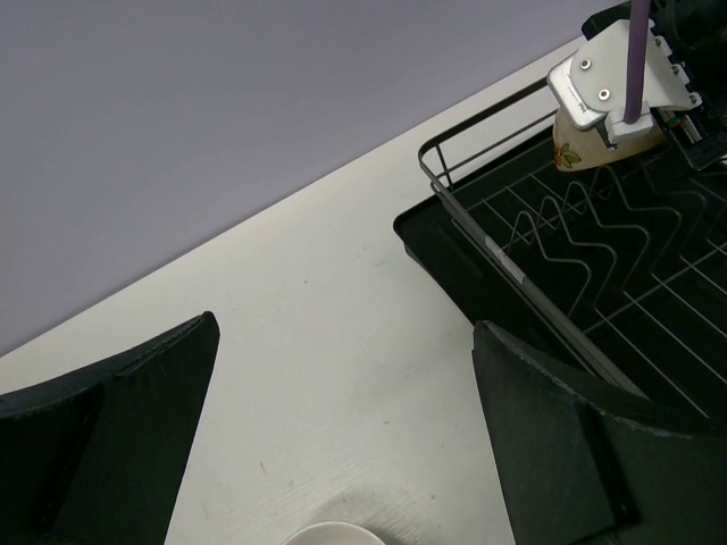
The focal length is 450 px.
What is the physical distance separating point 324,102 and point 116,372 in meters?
0.507

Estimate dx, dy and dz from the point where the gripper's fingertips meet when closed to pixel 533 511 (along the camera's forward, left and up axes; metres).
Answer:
(-0.053, -0.043, -0.034)

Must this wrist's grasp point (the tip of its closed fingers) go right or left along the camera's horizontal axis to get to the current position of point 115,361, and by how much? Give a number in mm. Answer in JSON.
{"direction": "left", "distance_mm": 50}

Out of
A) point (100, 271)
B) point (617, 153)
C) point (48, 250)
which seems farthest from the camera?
point (100, 271)

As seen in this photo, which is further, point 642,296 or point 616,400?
point 642,296

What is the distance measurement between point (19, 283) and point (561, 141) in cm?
62.0

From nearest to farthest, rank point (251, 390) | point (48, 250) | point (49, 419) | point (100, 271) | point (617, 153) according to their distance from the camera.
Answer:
point (49, 419)
point (617, 153)
point (251, 390)
point (48, 250)
point (100, 271)

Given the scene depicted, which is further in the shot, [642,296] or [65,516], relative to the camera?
[642,296]

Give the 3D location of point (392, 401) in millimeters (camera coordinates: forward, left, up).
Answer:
(426, -29, -121)

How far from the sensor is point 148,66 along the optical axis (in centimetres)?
43.0

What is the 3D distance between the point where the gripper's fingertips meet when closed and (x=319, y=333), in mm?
342

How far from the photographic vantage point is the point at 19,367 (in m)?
0.562

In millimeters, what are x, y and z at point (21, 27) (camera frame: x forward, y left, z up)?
(369, 285, 207)

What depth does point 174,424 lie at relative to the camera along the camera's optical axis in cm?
11.6

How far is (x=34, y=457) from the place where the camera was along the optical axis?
0.068 meters

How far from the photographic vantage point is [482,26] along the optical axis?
22.44 inches

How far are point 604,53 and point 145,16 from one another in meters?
0.386

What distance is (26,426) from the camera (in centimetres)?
6.6

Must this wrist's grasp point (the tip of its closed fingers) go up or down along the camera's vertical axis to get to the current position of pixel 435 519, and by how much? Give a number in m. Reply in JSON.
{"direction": "down", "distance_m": 0.184}

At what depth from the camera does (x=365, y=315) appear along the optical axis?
484 millimetres

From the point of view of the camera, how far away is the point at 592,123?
0.818ft

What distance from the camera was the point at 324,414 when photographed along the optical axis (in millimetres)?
434

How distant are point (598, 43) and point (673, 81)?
5.0cm

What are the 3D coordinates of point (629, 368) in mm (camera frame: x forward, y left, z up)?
(342, -208, -72)

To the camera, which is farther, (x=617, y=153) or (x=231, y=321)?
(x=231, y=321)

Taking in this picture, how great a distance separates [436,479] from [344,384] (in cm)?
12.5

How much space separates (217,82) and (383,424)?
1.279 feet
